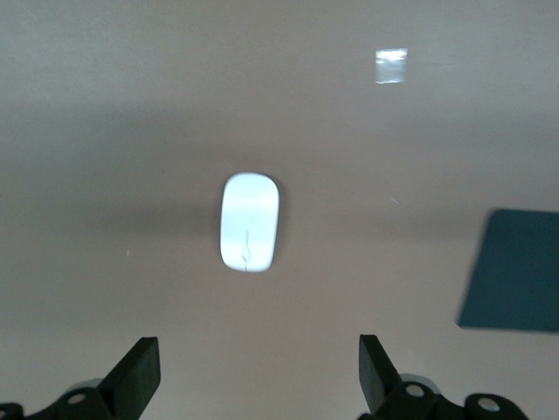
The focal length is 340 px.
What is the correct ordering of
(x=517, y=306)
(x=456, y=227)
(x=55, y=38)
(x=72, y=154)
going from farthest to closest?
(x=517, y=306)
(x=456, y=227)
(x=72, y=154)
(x=55, y=38)

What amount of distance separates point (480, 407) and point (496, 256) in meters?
0.358

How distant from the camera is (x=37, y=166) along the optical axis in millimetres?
355

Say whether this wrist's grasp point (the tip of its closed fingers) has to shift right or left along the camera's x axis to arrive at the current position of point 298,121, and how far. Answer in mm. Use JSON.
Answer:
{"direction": "right", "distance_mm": 26}

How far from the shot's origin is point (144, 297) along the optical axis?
415mm

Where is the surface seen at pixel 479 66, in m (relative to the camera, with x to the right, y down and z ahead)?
(0.188, -0.140, 0.319)

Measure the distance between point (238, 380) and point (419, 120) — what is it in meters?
0.398

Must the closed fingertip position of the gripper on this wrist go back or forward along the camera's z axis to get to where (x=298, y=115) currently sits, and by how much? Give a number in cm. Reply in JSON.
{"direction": "forward", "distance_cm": 17.2}

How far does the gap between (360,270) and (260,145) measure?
0.187 metres

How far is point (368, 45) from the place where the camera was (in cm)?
31.2

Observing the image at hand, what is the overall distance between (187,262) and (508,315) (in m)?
0.405

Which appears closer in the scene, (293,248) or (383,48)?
(383,48)

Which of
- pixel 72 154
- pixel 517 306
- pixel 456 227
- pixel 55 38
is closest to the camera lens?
pixel 55 38

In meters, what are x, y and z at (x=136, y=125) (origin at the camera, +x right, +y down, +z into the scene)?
(-0.147, -0.089, 0.340)

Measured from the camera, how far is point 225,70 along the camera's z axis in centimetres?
32.1

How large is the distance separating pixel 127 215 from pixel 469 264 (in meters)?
0.398

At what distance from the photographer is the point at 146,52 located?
315 millimetres

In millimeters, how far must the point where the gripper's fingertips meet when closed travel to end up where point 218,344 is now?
305

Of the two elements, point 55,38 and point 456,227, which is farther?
point 456,227

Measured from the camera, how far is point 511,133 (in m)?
0.342

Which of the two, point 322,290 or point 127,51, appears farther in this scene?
point 322,290

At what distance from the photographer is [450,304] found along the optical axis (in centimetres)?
41.8

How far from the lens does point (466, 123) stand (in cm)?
33.8

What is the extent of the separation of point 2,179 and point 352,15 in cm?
39.5

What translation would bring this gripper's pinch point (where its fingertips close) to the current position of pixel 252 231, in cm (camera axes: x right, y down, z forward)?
(-2.2, -4.3, 20.6)

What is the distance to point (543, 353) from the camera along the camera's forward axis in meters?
0.447

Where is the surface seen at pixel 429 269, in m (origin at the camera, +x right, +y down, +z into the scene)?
(0.174, 0.065, 0.400)
